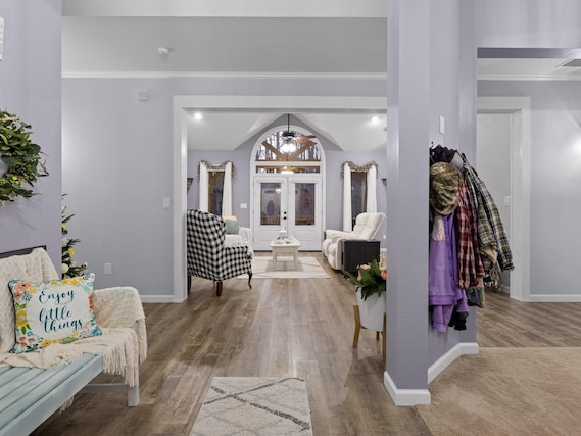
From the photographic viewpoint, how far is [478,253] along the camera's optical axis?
2.20m

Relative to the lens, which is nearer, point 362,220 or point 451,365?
point 451,365

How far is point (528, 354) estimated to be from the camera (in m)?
2.78

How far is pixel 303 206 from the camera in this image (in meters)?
9.67

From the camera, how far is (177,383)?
89.9 inches

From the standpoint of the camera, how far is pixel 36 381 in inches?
57.4

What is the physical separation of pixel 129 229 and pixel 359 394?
322 centimetres

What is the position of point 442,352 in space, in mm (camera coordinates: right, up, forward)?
(978, -867, 2531)

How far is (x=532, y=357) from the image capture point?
2720 millimetres

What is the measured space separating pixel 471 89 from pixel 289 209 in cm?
695

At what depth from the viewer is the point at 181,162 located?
14.3ft

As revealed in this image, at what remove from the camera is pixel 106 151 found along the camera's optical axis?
14.3 ft

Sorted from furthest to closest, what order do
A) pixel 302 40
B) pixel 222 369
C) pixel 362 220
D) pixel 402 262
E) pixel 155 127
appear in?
pixel 362 220 > pixel 155 127 > pixel 302 40 > pixel 222 369 > pixel 402 262

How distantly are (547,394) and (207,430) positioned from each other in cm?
185

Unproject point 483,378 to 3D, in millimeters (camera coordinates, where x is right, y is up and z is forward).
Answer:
(1178, -979, 2405)

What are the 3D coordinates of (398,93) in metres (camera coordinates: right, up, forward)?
(0.58, 0.67, 2.11)

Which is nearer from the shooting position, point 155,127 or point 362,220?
point 155,127

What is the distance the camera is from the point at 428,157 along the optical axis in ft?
6.91

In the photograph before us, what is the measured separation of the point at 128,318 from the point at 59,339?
333mm

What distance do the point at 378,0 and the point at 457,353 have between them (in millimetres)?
2685

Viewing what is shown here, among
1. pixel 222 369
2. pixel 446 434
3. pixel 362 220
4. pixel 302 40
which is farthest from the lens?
pixel 362 220

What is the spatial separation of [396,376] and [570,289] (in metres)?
3.44

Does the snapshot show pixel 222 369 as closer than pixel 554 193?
Yes
